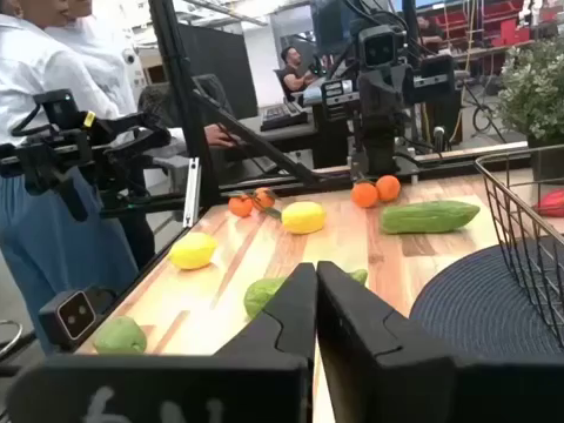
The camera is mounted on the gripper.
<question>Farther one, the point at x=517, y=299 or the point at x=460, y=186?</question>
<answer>point at x=460, y=186</answer>
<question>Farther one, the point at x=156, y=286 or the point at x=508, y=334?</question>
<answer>point at x=156, y=286</answer>
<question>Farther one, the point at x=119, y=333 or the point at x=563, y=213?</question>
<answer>point at x=563, y=213</answer>
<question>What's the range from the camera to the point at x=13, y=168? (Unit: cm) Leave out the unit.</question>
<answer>53.1</answer>
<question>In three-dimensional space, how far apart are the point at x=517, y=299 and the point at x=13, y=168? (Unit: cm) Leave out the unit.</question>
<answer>63.4</answer>
